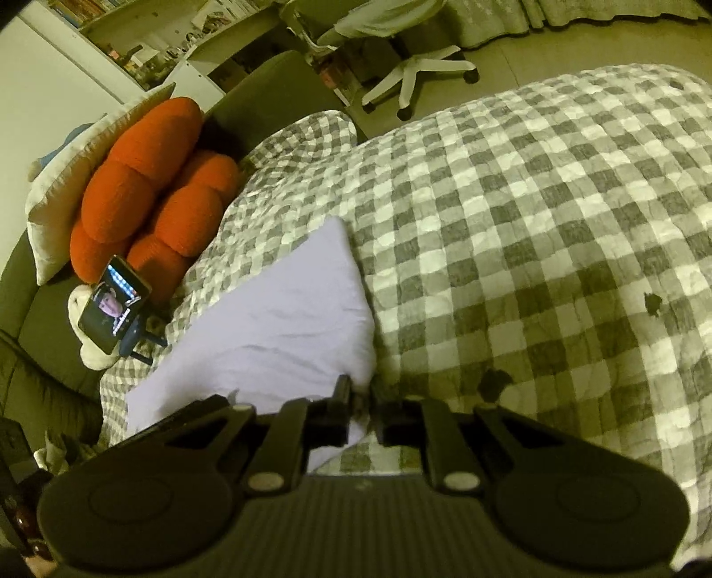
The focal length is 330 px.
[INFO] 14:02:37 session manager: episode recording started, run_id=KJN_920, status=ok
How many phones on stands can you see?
There is one phone on a stand.

Can you tell how far the surface at <399, 255> is from the camera (m)? Leave out the unit.
0.218

Which is the more faraway one, the surface at <115, 240> or the surface at <503, 365>?
surface at <115, 240>

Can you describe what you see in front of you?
A black gripper is over a bed with a checked cover and a lavender cloth on it, with cushions, a phone on a stand, shelves and an office chair beyond.

Please compute the straight-line distance between the cloth @ <276, 320> and the surface at <115, 240>. Measure in m. Leave out the unit.
0.376

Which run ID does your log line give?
KJN_920

